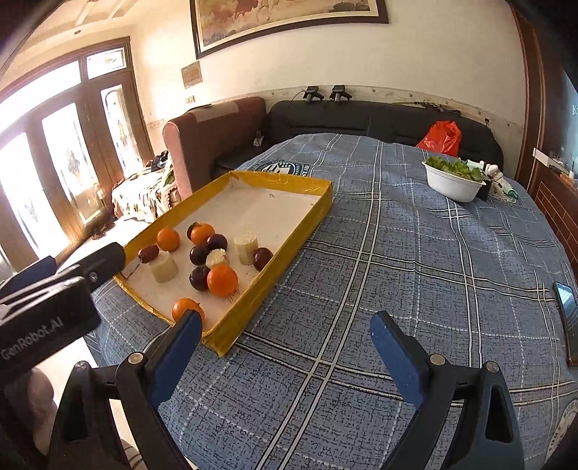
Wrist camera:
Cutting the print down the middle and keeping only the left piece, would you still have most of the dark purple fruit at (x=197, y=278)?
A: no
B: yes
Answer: B
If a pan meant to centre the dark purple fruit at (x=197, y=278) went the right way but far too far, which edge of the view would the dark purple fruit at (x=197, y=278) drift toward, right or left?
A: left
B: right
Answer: B
